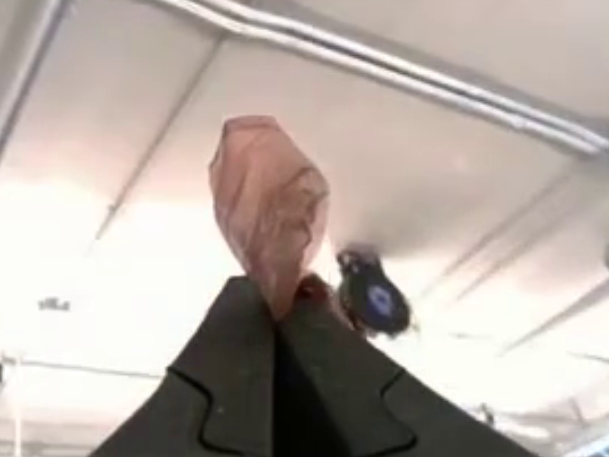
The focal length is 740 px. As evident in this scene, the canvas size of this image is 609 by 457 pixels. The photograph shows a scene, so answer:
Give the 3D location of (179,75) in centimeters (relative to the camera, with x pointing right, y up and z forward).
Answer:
(-25.2, 30.7, 144.0)

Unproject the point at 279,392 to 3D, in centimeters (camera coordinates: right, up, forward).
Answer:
(-0.3, -1.9, 8.7)

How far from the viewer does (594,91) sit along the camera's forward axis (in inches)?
66.63

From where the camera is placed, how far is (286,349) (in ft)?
0.276

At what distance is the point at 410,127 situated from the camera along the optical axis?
5.672 ft

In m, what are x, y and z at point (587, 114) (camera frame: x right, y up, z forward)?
(0.642, 0.265, 1.762)

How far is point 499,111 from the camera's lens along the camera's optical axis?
1701mm

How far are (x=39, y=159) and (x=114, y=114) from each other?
242 mm

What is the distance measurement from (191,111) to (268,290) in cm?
150.0

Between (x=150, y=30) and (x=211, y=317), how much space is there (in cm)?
131.9

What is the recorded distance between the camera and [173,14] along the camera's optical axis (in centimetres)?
129.4

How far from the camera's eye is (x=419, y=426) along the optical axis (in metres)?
0.066

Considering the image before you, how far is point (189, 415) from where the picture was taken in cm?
6.5

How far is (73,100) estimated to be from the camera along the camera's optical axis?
4.774 feet

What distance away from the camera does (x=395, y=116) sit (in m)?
1.674

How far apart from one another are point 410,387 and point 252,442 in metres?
0.019
